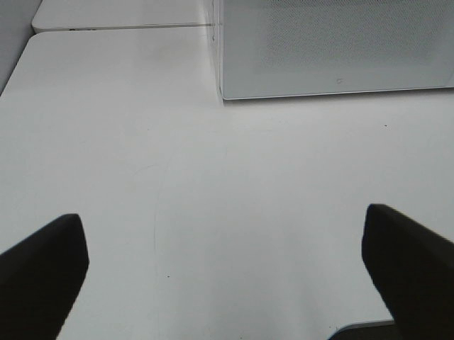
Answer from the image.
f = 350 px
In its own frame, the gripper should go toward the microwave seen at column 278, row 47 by 0.076 m to the right and 0.039 m up.
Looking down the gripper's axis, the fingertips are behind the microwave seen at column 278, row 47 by 0.388 m.
